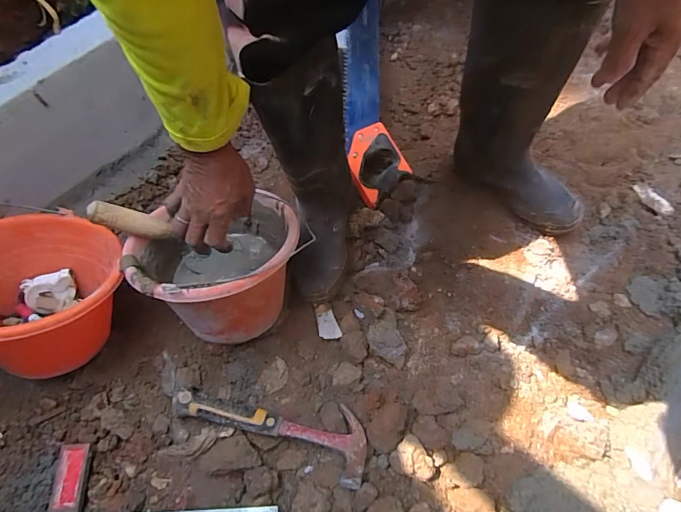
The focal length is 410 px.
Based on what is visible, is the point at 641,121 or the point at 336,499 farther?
the point at 641,121

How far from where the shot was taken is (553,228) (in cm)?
70.6

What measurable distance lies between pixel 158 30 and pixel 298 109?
20.9cm

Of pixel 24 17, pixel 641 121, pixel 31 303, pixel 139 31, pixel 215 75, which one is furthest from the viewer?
pixel 641 121

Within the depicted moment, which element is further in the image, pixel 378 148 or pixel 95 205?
pixel 378 148

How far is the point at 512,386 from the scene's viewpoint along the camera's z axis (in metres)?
0.602

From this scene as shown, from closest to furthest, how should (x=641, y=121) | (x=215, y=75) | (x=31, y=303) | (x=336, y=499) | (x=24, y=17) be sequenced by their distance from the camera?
(x=215, y=75), (x=336, y=499), (x=31, y=303), (x=24, y=17), (x=641, y=121)

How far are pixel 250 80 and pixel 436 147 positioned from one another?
1.666 ft

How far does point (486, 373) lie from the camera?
622mm

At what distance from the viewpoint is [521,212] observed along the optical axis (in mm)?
725

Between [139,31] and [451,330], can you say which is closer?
[139,31]

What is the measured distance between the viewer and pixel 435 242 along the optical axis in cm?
73.9

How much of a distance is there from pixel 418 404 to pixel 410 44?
873mm

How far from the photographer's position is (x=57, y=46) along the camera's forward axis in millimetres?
678

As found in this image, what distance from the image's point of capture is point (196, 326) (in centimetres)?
60.8

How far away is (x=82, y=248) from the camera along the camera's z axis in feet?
2.194

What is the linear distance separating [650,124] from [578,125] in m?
0.153

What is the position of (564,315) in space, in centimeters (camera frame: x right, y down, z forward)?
(35.4, 9.5, 66.3)

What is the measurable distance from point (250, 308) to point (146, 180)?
0.420m

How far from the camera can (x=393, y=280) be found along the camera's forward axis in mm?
699

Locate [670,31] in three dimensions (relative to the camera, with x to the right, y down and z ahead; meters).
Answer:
(0.286, -0.194, 0.376)

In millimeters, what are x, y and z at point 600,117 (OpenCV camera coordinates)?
(502, -268, 827)

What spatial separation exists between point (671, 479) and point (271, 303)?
21.36 inches
